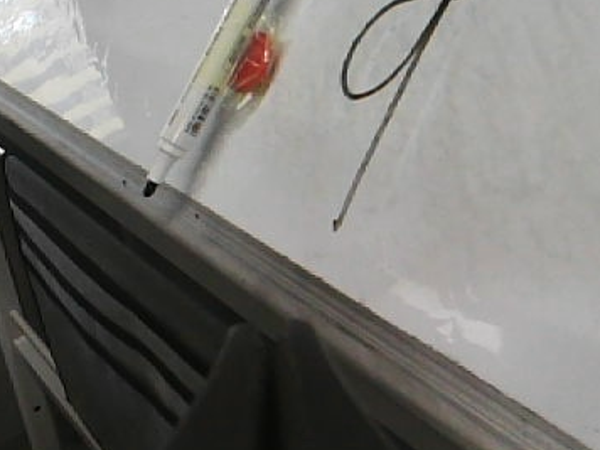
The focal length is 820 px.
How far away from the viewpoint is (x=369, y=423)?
0.277 ft

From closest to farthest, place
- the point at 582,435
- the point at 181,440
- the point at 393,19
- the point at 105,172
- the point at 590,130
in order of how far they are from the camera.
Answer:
the point at 181,440
the point at 582,435
the point at 590,130
the point at 393,19
the point at 105,172

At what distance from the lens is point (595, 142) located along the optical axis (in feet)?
0.833

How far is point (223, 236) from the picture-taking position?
13.89 inches

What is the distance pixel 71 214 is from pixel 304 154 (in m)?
0.221

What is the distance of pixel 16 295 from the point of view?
3.206 ft

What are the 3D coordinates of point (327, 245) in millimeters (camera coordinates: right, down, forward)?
(10, 8, 314)

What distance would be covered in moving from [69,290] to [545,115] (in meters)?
0.393

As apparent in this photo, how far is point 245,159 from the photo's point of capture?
359mm

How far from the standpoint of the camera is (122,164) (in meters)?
0.425

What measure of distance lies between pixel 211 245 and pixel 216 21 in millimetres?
119

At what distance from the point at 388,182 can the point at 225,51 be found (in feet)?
0.333

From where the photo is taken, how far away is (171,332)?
0.430m

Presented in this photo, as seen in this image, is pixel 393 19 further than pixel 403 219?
Yes

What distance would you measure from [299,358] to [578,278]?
16.7 centimetres

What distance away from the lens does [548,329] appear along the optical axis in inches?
9.78

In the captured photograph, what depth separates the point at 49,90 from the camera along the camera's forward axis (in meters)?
0.507

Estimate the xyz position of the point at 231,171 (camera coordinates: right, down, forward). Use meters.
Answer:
(-0.030, -0.024, 0.363)

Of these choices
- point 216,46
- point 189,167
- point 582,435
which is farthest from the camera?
point 189,167

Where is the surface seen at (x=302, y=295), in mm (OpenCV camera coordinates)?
(1, 26, 310)

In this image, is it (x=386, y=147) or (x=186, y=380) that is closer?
(x=386, y=147)

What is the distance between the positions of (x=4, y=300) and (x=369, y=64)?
0.786m
